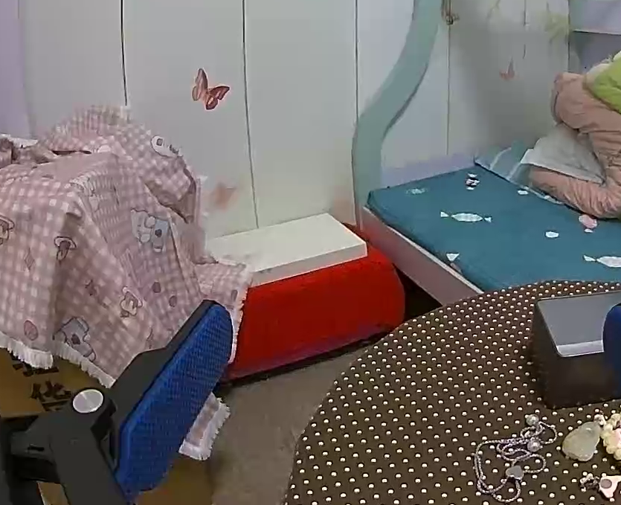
(1) What's the distance from my viewpoint to the surface at x=485, y=408? A rough figure will do.
Solution: 39 cm
(2) camera to the surface at x=425, y=233 longer than camera to the surface at x=61, y=311?
Solution: Yes
(3) closest to cam between the surface at x=317, y=278 and the surface at x=486, y=430?
Solution: The surface at x=486, y=430
